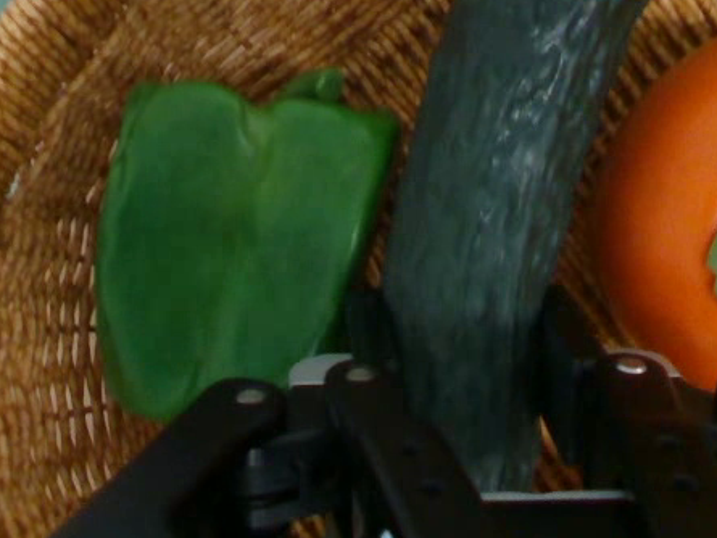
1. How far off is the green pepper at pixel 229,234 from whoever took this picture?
199 millimeters
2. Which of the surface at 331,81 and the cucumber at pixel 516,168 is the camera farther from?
The surface at 331,81
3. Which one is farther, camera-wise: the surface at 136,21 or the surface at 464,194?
The surface at 136,21
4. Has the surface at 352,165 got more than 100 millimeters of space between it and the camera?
Yes
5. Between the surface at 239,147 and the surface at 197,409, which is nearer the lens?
The surface at 197,409
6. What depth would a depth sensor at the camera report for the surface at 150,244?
200 millimeters
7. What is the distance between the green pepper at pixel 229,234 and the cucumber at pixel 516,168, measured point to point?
62 millimeters
